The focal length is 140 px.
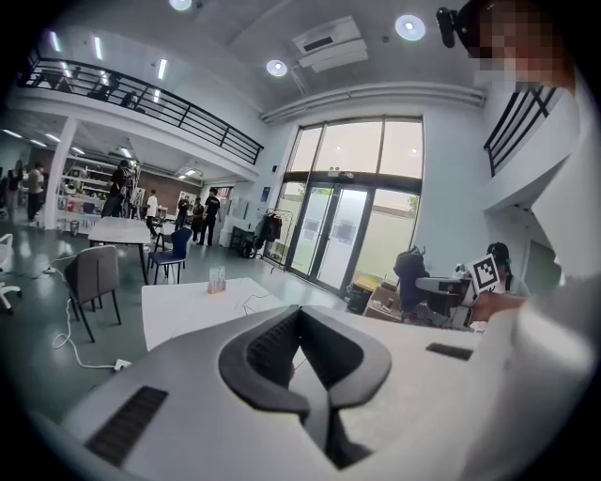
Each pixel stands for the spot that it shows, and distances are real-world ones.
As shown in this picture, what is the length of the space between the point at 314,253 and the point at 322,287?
0.849m

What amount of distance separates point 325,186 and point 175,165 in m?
5.472

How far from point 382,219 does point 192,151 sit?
15.170ft

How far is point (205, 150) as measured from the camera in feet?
9.551

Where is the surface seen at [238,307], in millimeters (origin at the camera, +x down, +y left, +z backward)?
(360, 300, -655)

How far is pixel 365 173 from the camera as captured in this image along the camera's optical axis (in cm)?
286.6

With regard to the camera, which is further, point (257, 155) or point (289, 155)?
point (257, 155)

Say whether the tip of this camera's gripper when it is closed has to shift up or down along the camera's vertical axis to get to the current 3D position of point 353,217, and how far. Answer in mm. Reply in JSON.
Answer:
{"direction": "up", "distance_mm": 499}

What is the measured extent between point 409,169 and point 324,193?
6.614 ft

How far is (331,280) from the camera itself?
3.093 metres

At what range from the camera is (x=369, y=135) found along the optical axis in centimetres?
284.7

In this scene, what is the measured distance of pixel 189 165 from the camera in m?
3.949

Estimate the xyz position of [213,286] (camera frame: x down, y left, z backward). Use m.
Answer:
(0.268, 0.463, -0.697)

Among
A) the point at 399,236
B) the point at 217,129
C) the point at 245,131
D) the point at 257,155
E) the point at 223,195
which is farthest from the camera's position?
the point at 223,195

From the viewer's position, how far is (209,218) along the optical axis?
397.7 cm

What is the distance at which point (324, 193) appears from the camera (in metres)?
3.421

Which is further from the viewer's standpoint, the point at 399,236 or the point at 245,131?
the point at 245,131

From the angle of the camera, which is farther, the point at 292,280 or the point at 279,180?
the point at 279,180

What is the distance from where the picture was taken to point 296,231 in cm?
370.3

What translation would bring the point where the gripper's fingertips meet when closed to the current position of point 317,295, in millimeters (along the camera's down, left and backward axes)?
(1156, -418, -2716)

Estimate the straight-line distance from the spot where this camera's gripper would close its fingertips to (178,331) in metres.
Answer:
0.591

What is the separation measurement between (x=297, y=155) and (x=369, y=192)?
8.518ft

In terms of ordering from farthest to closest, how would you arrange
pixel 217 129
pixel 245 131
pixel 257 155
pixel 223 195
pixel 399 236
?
pixel 223 195, pixel 257 155, pixel 245 131, pixel 217 129, pixel 399 236

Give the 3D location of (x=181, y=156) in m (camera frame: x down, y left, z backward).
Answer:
(-2.544, 3.611, -3.332)

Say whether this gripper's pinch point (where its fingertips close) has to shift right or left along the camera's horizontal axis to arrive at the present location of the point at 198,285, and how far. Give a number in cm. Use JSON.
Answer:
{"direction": "left", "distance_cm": 59.0}

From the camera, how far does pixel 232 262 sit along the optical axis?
130.32 inches

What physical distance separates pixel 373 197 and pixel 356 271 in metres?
1.604
